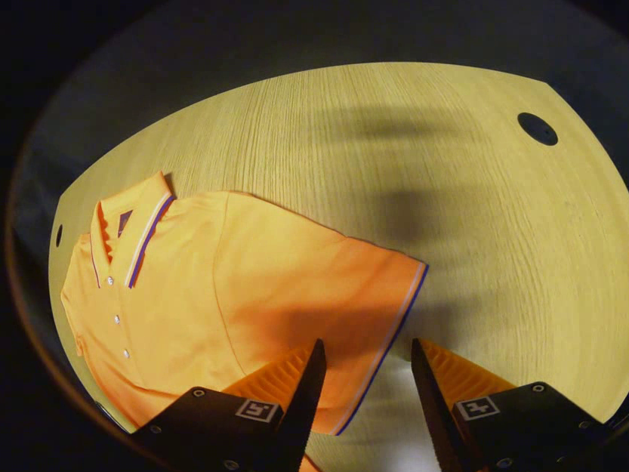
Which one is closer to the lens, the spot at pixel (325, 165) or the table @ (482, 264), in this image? The table @ (482, 264)
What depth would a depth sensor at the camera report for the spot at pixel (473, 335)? About 4 inches
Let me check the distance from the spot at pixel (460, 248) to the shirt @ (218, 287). About 6 inches
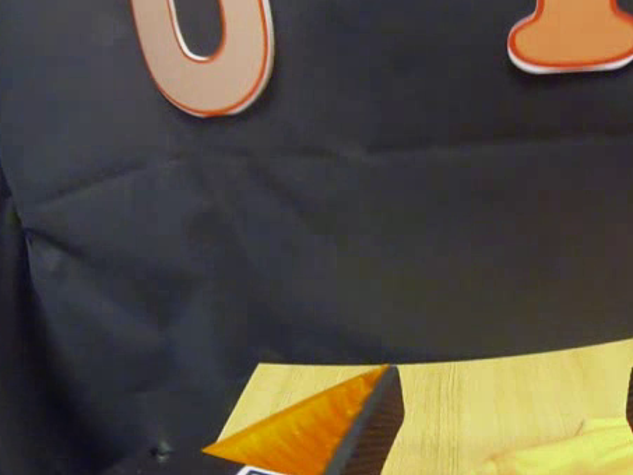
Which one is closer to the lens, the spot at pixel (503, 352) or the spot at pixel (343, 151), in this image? The spot at pixel (343, 151)
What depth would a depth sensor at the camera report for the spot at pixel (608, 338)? About 18 inches
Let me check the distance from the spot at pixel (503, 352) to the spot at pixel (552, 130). About 13 inches
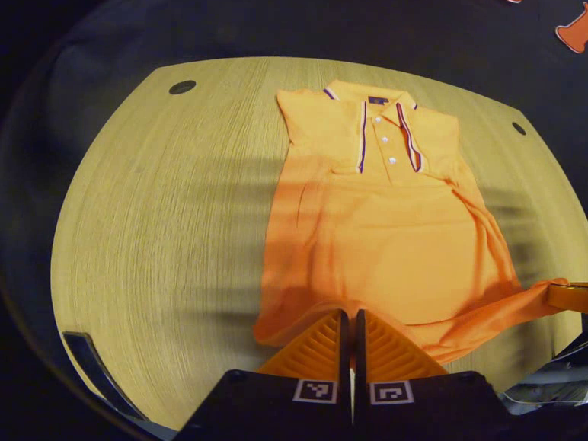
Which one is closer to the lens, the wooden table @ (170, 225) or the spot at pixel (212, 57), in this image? The wooden table @ (170, 225)
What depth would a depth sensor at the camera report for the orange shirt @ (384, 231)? About 10 inches
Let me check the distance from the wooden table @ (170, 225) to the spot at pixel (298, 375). About 9 inches
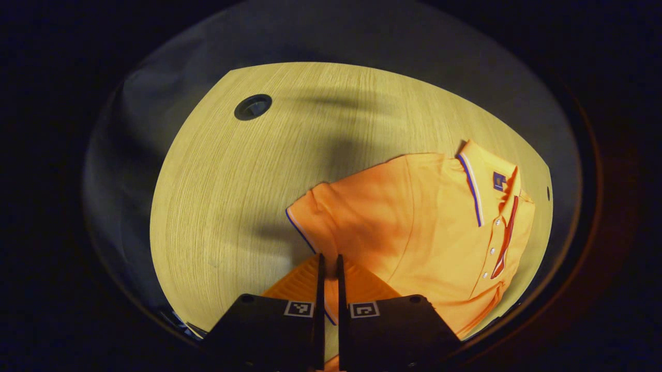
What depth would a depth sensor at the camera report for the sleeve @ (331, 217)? About 6 inches
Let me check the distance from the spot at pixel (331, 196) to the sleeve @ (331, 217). About 1 inch
